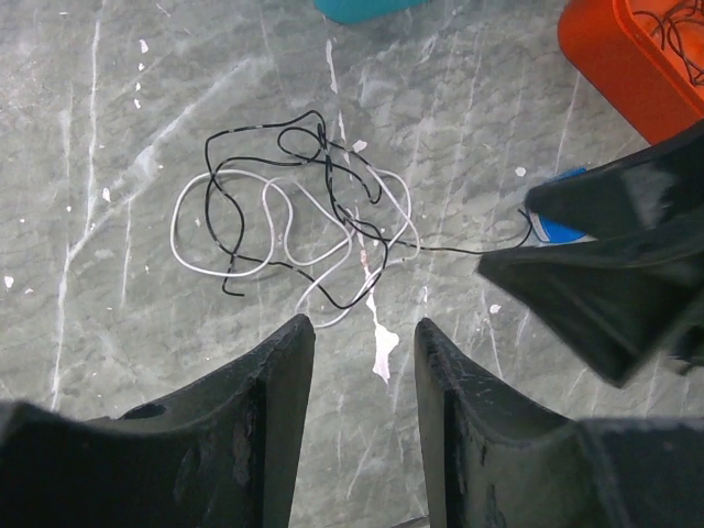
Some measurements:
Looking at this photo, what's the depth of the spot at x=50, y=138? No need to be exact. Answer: about 0.26 meters
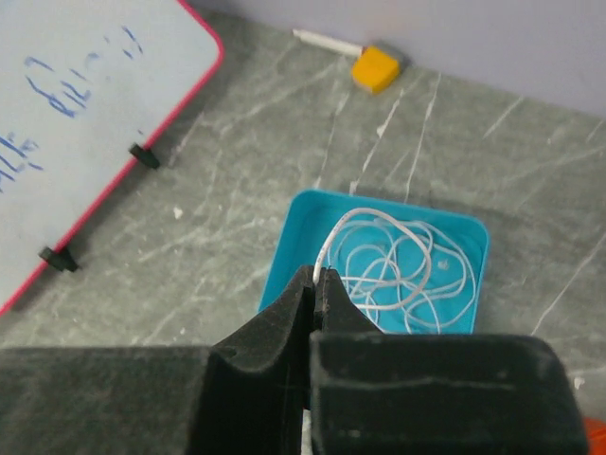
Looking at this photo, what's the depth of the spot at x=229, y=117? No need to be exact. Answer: about 0.51 meters
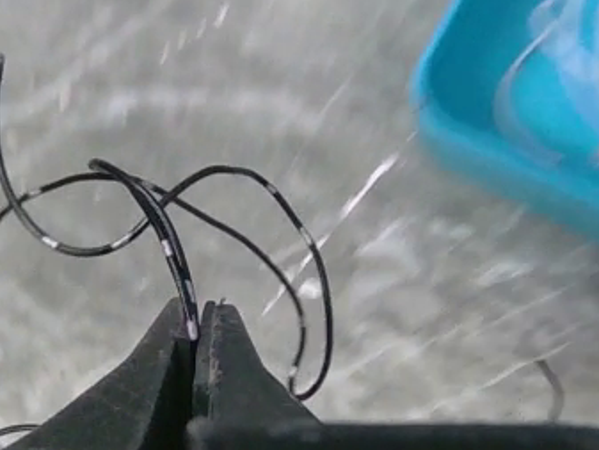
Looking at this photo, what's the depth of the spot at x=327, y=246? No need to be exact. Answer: about 0.33 meters
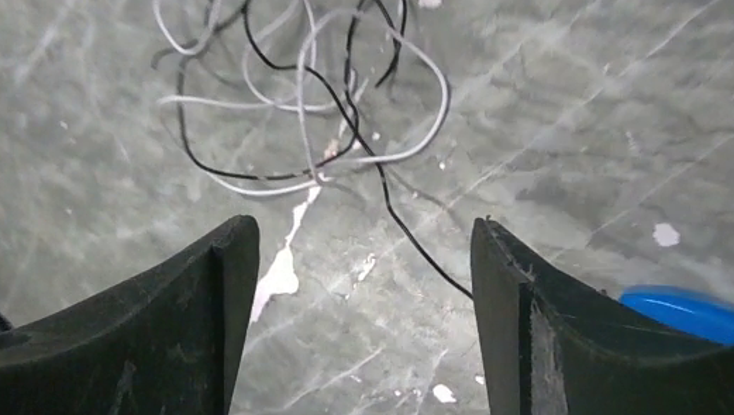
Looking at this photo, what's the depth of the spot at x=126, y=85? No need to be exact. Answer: about 0.29 meters
